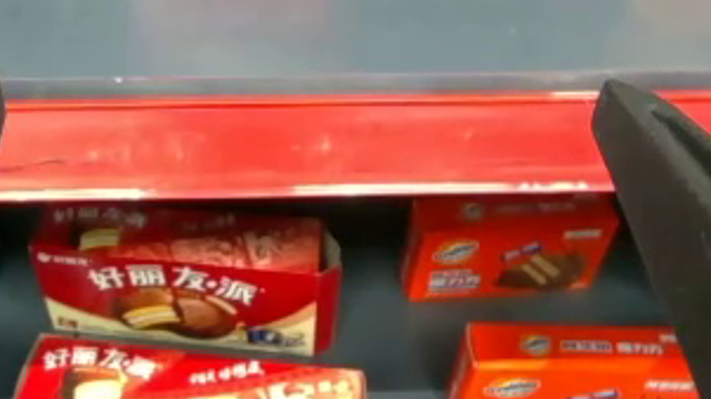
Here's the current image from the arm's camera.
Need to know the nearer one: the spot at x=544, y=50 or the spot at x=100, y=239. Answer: the spot at x=544, y=50
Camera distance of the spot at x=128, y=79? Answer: 0.319 m
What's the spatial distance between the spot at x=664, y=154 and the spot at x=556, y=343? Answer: 0.542 m
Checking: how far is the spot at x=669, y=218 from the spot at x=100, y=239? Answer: 0.553 m
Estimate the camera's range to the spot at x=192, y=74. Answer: 0.322 m
